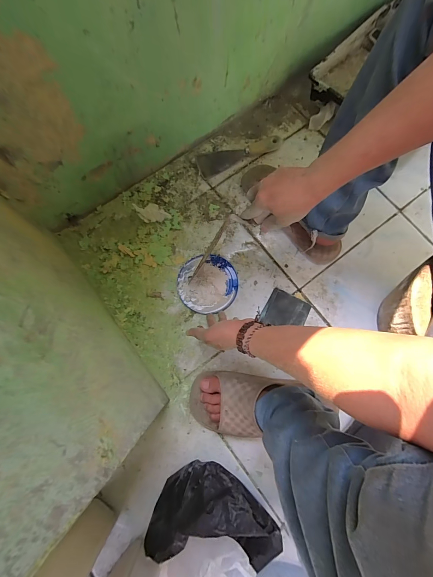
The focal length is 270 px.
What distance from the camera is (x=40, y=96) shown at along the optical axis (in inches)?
14.24

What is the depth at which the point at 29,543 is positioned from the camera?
118 mm

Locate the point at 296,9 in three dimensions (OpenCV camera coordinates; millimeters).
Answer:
(154, -534, 510)

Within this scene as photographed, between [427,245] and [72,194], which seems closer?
[72,194]

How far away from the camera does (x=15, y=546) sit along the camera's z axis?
0.113m

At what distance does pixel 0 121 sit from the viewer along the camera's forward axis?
356mm

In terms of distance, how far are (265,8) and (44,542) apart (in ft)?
2.363

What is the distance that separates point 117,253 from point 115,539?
20.43 inches

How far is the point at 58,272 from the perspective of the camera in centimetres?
43.3

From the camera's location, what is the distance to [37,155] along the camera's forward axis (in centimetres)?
42.1

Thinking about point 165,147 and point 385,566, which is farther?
point 165,147

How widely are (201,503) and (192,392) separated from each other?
0.169 metres

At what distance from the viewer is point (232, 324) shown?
0.411 m

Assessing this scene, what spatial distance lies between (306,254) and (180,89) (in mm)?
399

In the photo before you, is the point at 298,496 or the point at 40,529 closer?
the point at 40,529

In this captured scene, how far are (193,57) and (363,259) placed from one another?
19.78 inches

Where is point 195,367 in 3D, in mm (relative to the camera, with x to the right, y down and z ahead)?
(-42, 154, 522)

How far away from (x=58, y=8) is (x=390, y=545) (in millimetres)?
567

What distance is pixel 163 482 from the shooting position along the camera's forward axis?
478 mm

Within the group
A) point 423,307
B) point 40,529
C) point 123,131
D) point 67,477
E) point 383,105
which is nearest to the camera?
point 40,529

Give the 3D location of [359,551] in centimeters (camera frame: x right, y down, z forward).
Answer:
(8.4, 15.4, 15.7)

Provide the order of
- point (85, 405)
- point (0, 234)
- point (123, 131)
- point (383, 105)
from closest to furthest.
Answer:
point (85, 405) < point (383, 105) < point (0, 234) < point (123, 131)

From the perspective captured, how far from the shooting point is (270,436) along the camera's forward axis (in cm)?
35.8
